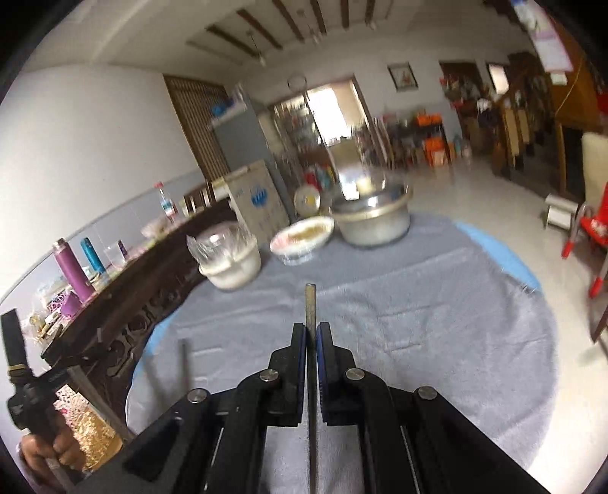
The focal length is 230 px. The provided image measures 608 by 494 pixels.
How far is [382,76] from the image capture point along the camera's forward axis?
3.111m

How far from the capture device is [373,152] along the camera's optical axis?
13.906 ft

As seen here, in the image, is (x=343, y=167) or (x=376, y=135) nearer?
(x=376, y=135)

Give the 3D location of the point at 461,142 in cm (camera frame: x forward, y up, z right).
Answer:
(315.5, 232.2, 282.3)

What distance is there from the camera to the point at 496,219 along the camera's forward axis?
1.371 metres

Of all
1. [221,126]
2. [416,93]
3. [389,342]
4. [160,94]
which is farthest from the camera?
[416,93]

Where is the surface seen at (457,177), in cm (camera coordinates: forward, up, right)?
(240.8, 117.1, 193.1)

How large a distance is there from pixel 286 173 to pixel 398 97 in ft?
9.089

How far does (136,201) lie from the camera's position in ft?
4.766

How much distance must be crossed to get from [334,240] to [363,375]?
1.849 feet

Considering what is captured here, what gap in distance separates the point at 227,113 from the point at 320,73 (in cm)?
227.5

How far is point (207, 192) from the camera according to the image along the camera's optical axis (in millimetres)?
1362

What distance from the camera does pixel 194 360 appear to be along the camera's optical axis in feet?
1.325

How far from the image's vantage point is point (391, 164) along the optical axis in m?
3.936

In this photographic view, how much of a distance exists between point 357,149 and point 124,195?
431.4cm

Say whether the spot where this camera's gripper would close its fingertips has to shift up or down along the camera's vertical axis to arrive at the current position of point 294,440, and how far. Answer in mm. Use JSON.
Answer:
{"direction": "down", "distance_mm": 165}

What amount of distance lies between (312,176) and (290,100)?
171.0 centimetres

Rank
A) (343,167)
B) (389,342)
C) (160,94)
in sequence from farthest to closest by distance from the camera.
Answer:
(343,167), (160,94), (389,342)

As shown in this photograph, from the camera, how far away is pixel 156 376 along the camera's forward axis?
388mm

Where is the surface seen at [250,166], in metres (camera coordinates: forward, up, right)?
(2.152, 1.025, -0.587)

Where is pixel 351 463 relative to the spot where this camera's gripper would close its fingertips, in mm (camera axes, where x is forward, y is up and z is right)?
(46, -164, 43)

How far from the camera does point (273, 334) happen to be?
397 millimetres

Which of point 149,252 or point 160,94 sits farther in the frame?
point 160,94

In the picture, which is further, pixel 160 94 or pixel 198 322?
pixel 160 94

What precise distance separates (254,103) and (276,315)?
122.94 inches

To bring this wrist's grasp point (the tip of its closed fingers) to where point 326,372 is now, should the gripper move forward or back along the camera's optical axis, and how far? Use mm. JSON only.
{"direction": "back", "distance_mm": 41}

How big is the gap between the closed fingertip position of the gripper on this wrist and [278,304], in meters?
0.348
